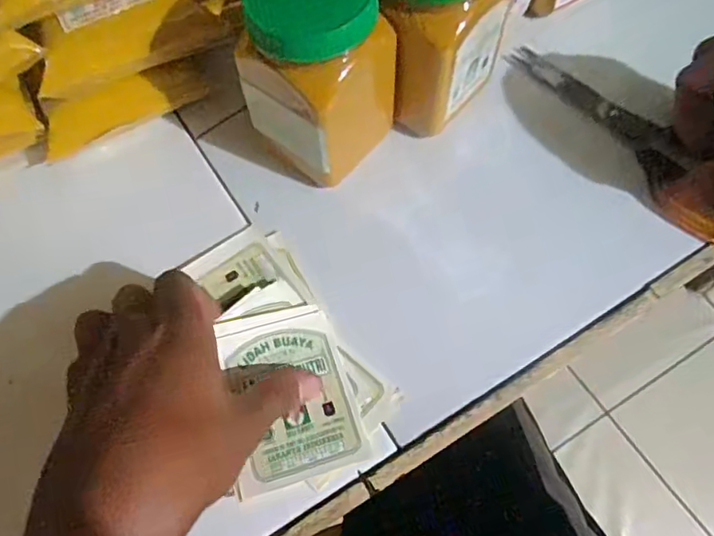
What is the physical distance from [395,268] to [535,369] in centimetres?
9.1

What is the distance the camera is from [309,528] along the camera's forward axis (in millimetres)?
255

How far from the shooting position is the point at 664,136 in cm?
34.1

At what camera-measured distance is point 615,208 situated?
0.332m

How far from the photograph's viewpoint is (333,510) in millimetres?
258

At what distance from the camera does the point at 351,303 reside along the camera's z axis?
0.303 metres

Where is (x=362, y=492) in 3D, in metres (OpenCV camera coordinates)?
(0.002, 0.108, 0.263)

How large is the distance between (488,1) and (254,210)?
16.9 centimetres

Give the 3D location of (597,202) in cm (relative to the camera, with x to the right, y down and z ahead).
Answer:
(13.9, -3.7, 33.4)

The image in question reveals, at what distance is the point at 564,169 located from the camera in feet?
1.137

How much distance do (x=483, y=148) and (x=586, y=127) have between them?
6.8 centimetres

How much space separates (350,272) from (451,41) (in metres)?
0.130

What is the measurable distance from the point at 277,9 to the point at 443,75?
95 millimetres

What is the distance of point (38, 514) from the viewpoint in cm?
18.2

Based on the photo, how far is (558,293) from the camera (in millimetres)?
307

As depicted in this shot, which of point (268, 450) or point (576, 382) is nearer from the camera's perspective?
point (268, 450)

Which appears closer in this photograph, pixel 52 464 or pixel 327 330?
pixel 52 464

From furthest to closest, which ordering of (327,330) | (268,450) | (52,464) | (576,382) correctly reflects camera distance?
(576,382), (327,330), (268,450), (52,464)

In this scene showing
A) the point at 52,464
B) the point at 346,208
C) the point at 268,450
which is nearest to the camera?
the point at 52,464

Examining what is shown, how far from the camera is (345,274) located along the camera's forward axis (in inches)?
12.23

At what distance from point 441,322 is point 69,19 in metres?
0.269

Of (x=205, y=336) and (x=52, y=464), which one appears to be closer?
(x=52, y=464)

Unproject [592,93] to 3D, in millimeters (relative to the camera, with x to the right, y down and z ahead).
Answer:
(144, -107, 360)
